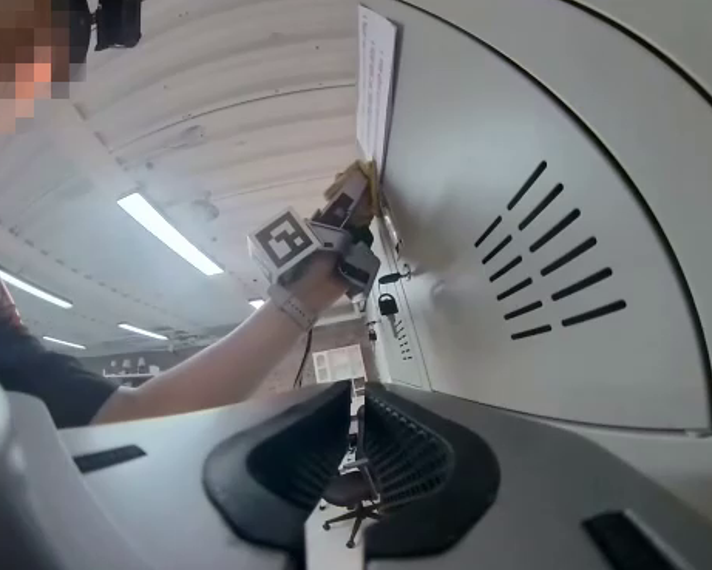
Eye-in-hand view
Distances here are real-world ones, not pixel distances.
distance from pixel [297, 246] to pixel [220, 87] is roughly 54.4 inches
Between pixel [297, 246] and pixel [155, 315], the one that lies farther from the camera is pixel [155, 315].
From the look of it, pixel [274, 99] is 42.0 inches from the camera.
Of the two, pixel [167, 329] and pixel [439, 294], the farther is pixel [167, 329].
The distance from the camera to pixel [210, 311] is 150.4 inches.
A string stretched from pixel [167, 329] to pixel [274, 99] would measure 195.9 inches.
